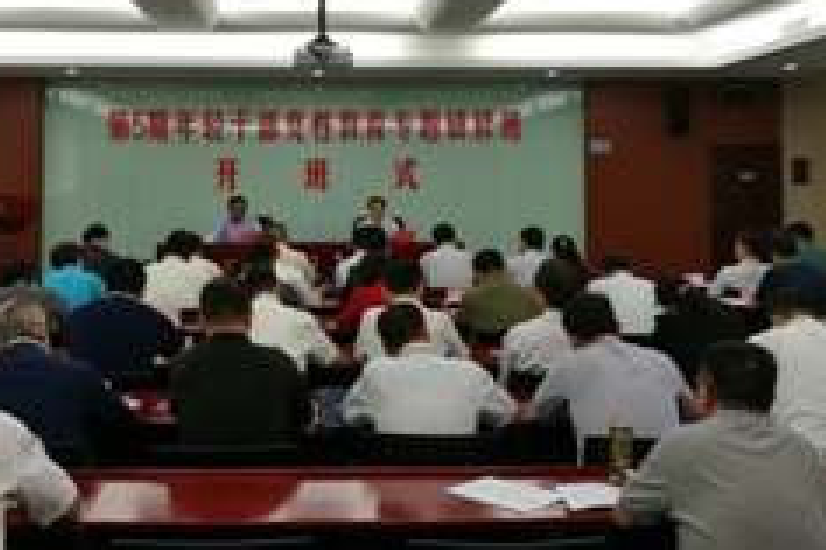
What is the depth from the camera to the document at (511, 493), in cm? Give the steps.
Edges: (448, 490), (561, 501)
Physical span across the view ≈ 31.5 cm
Span in the image = √((561 − 448)² + (501 − 490)²) = 114 px
Focal length ≈ 1090 px
Depth = focal length × physical span / span in the image = 1090 × 31.5 / 114 = 301.2 cm
